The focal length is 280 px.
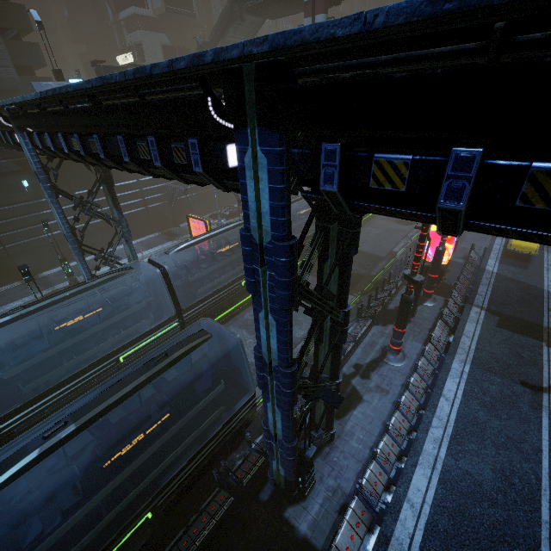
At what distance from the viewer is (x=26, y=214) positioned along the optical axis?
2245cm

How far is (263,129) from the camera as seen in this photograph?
3.72m

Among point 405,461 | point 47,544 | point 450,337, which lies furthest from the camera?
point 450,337

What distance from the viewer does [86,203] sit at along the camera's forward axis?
48.2ft

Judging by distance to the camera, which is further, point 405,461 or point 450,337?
point 450,337

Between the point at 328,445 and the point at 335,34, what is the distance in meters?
12.5

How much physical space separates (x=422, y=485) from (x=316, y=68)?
41.5ft

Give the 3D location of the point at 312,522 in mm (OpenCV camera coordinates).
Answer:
(1219, 8030, 8969)

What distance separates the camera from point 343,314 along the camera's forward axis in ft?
25.2

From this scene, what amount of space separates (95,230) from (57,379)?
18.8m

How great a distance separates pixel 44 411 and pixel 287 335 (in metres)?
12.2

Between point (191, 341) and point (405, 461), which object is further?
point (405, 461)

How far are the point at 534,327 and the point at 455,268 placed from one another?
7.08 metres

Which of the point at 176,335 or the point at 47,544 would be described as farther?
the point at 176,335

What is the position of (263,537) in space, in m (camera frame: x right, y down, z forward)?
(-0.39, 8.27, 8.70)

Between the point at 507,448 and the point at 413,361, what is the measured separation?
4.67 meters

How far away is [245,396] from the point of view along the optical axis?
10.6m

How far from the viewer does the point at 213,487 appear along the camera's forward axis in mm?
10312

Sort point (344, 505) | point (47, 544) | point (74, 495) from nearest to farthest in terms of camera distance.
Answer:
point (47, 544), point (74, 495), point (344, 505)

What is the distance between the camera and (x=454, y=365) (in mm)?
14023

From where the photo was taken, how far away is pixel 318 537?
28.3ft

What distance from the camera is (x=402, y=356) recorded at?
47.2ft

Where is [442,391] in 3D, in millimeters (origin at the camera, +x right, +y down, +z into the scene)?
(7743, 5382, 12805)
